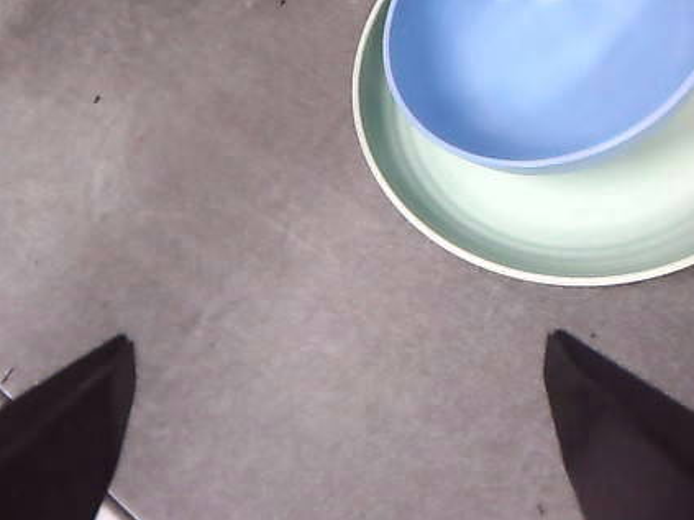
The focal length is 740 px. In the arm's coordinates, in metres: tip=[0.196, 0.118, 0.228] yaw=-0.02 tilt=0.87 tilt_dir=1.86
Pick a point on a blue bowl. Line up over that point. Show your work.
Blue bowl: at (543, 46)
Going straight down, the gripper lands at: (506, 464)
Offset right in the image ≈ 0.035 m
Offset up in the image ≈ 0.187 m
Image right, in the arm's axes = (cos(yaw), sin(yaw)) = (cos(-0.02), sin(-0.02)) = (1.000, -0.020)
Image up, in the arm's axes = (-sin(yaw), cos(yaw)) = (0.020, 1.000)
Move = offset right × image right + offset up × image up = 0.035 × (1.000, -0.020) + 0.187 × (0.020, 1.000) = (0.039, 0.186) m
New position = tip + move = (0.196, 0.118) + (0.039, 0.186) = (0.235, 0.304) m
Distance to move = √(0.039² + 0.186²) = 0.190 m
Already lined up (within 0.02 m)? 0.190 ≥ 0.02, so no
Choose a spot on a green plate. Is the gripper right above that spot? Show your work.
Green plate: at (657, 207)
Going straight down, the gripper lands at: (506, 464)
Offset right in the image ≈ 0.072 m
Offset up in the image ≈ 0.100 m
Image right, in the arm's axes = (cos(yaw), sin(yaw)) = (cos(-0.02), sin(-0.02)) = (1.000, -0.020)
Image up, in the arm's axes = (-sin(yaw), cos(yaw)) = (0.020, 1.000)
Move = offset right × image right + offset up × image up = 0.072 × (1.000, -0.020) + 0.100 × (0.020, 1.000) = (0.074, 0.099) m
New position = tip + move = (0.196, 0.118) + (0.074, 0.099) = (0.270, 0.217) m
Distance to move = √(0.074² + 0.099²) = 0.124 m
Lined up (within 0.02 m)? 0.124 ≥ 0.02, so no
